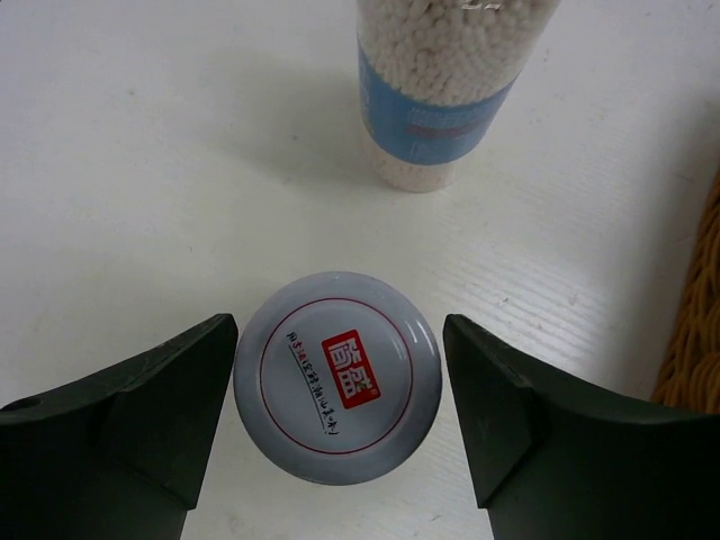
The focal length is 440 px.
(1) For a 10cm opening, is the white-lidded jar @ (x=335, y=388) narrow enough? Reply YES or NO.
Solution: YES
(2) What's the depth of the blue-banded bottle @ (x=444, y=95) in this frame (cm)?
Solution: 13.8cm
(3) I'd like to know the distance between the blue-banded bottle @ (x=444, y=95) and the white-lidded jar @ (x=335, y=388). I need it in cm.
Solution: 9.6cm
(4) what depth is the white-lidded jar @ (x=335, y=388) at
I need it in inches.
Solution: 4.9in
